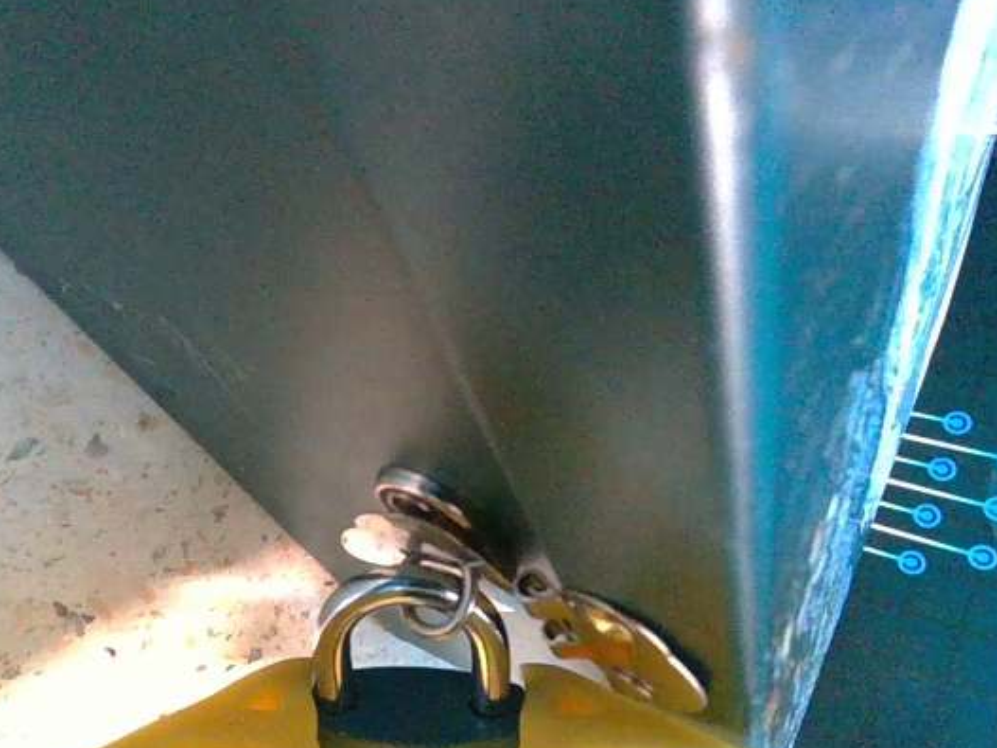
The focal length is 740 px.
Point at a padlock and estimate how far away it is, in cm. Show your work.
Pixel: (417, 741)
Edge pixels: (318, 724), (517, 724)
Size in pixels = 517 - 318 = 199 px
Real size ≈ 2.1 cm
Depth = focal length * real size / size in pixels = 740 * 2.1 / 199 = 7.8 cm
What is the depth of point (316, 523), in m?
0.103
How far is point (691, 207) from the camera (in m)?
0.037
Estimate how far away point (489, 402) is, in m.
0.058
